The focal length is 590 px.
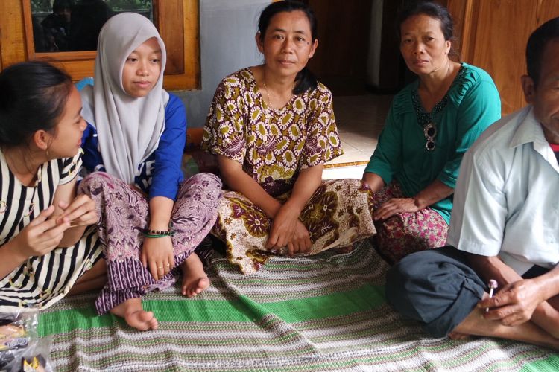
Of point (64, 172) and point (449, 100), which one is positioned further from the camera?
point (449, 100)

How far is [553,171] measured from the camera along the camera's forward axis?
1624mm

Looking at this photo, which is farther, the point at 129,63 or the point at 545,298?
the point at 129,63

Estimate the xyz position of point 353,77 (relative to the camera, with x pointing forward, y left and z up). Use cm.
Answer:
(564, -71, 105)

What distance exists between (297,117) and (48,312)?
112 centimetres

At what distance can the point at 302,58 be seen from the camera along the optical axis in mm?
2143

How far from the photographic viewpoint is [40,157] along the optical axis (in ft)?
5.28

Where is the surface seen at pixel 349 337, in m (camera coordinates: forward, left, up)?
(1.71, -0.20, -0.44)

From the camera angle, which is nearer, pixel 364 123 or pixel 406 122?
pixel 406 122

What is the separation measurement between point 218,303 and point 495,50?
95.6 inches

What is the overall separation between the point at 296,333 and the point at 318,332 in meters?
0.09

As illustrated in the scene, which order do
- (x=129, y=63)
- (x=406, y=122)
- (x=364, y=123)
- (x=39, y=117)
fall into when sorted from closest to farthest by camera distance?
(x=39, y=117), (x=129, y=63), (x=406, y=122), (x=364, y=123)

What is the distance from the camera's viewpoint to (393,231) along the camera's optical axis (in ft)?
6.83

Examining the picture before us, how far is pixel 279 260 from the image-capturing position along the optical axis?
2143 mm

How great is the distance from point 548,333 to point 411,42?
107 centimetres

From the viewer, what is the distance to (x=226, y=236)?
204cm

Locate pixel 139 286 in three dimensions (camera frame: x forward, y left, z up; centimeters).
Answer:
(179, 43, -31)

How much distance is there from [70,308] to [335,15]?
168 inches

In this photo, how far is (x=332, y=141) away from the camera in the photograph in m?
2.31

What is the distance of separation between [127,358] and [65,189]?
1.77 feet

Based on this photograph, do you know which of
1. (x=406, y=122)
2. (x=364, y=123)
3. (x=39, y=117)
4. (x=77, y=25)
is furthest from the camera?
(x=364, y=123)

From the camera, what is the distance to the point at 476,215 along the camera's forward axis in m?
1.65

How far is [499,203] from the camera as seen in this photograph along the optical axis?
167 centimetres
